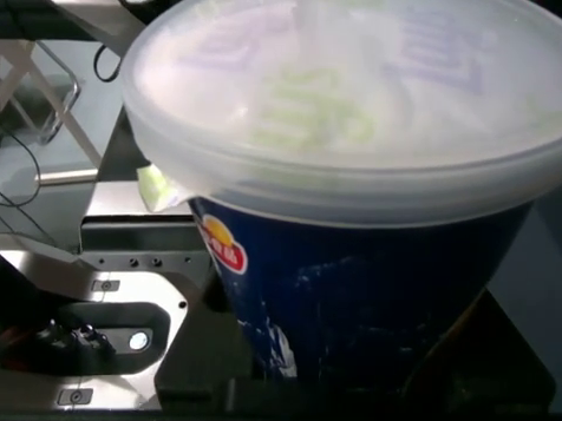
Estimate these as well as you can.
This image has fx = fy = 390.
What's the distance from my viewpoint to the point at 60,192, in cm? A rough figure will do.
156
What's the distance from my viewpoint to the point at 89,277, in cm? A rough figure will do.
41
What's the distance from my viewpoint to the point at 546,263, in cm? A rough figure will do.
28
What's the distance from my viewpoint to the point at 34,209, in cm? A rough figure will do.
153
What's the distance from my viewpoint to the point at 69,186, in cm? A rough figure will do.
157
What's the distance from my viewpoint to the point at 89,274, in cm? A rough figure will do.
41
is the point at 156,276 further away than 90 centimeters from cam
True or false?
false
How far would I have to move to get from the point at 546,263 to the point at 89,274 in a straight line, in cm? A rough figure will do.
42
